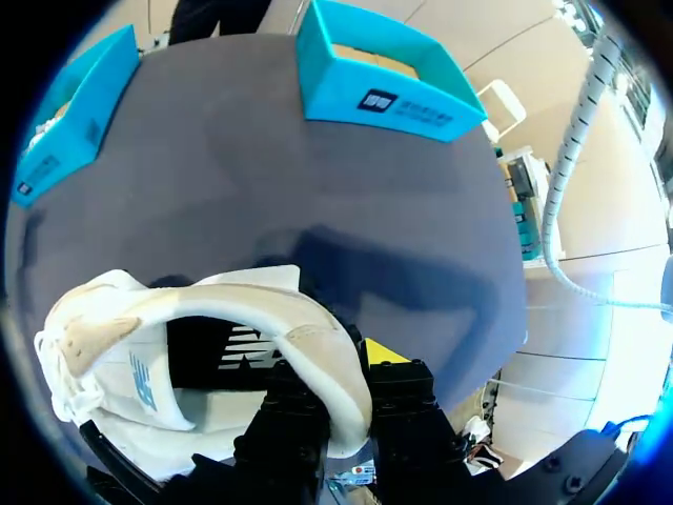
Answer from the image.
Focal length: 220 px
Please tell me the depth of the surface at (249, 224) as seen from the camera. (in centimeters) ~27.1 centimeters
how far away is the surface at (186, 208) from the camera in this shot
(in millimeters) ~233 millimeters
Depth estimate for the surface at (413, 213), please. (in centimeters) ~38.9 centimeters
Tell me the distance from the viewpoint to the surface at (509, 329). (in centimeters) ~52.2 centimeters
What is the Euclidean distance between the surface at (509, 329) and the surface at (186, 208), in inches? ~31.9 inches
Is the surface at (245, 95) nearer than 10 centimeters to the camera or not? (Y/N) N
